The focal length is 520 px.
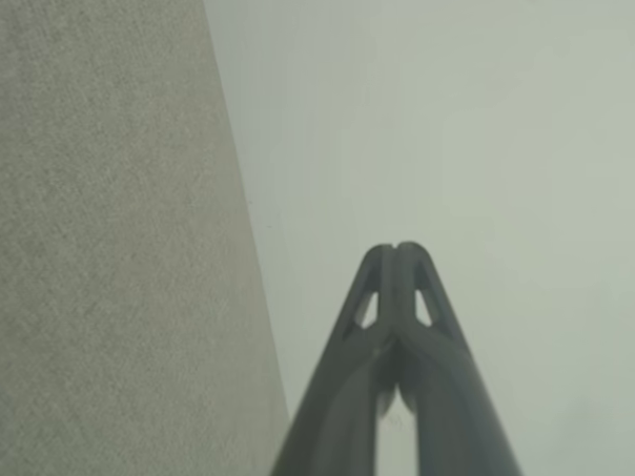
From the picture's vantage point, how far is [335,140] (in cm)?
61.9

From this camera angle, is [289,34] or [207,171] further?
[289,34]

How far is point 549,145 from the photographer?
1.904 feet

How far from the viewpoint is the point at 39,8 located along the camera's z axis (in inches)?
8.19

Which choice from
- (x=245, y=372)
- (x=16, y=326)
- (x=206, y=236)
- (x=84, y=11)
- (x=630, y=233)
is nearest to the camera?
(x=16, y=326)

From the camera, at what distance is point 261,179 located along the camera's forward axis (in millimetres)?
666

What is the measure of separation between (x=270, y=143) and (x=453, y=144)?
21.8 cm

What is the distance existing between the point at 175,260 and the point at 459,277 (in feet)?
1.604

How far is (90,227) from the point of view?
0.239 metres

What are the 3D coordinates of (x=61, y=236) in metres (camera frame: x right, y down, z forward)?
(-0.098, -0.001, 0.221)

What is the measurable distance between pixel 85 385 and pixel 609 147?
578 millimetres

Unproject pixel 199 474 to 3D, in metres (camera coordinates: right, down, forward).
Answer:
(-0.073, 0.148, 0.346)

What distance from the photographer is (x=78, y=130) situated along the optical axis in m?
0.230

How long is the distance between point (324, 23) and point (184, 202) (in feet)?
1.010

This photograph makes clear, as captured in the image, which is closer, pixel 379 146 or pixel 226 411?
pixel 226 411

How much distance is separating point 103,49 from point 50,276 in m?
0.104

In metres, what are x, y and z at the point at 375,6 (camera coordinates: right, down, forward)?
(0.059, -0.240, 0.524)

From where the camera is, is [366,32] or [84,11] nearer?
[84,11]

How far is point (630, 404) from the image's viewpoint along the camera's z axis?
732 millimetres

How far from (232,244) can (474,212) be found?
14.20 inches

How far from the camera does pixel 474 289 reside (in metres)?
0.721

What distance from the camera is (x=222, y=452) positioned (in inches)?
15.13

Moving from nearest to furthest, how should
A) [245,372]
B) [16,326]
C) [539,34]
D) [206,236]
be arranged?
1. [16,326]
2. [206,236]
3. [245,372]
4. [539,34]
